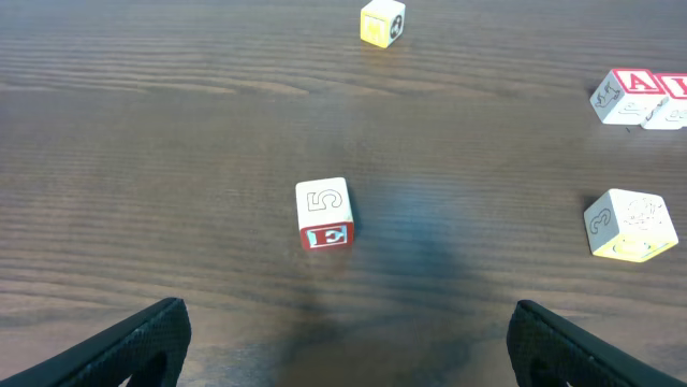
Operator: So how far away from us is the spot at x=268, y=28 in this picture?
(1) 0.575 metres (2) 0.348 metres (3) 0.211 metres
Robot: 2
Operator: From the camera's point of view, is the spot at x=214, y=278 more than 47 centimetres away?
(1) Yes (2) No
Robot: 2
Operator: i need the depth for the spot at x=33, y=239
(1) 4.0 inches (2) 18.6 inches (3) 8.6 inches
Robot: 3
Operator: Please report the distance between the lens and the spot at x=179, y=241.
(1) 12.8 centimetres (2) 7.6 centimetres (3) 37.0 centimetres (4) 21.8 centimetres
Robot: 4
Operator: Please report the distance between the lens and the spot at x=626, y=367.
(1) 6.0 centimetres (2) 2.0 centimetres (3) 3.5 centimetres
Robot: 1
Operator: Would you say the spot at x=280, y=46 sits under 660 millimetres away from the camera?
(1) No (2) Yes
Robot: 2
